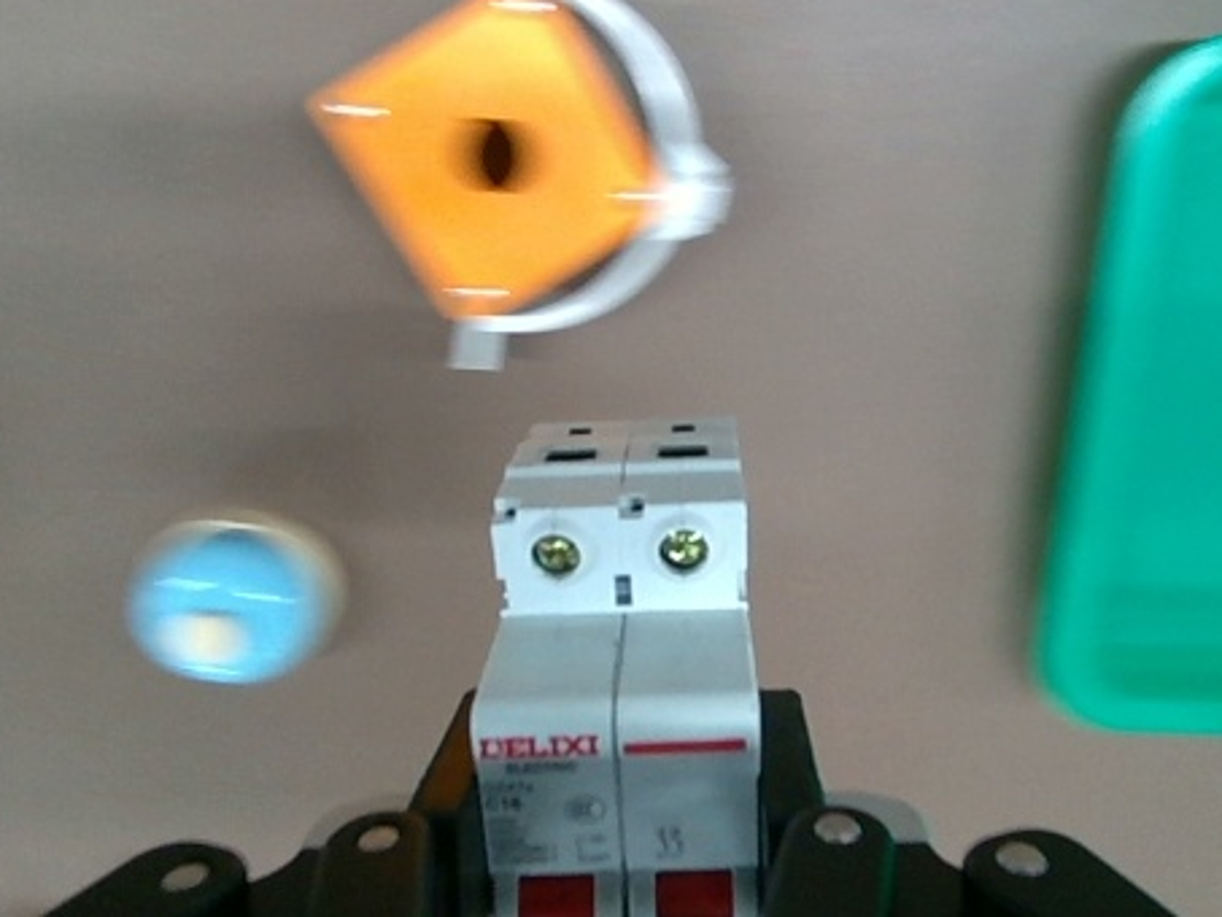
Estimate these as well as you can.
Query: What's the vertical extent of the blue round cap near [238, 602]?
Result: 4.1 cm
